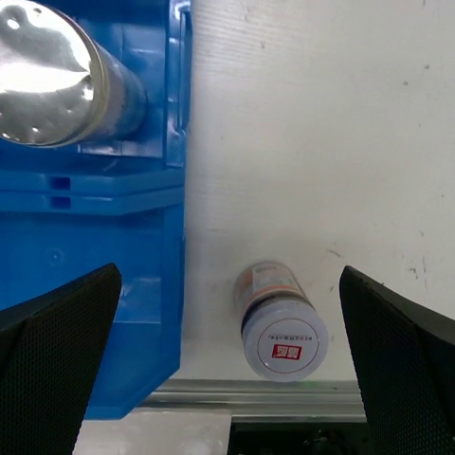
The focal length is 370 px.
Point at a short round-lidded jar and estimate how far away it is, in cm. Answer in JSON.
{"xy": [283, 331], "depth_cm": 26.0}
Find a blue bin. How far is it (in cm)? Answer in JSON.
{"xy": [79, 190], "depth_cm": 20.6}
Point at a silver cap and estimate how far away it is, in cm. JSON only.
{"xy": [27, 68], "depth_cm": 14.9}
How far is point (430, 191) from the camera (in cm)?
34.5
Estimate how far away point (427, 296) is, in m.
0.374
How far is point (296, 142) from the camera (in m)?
0.321
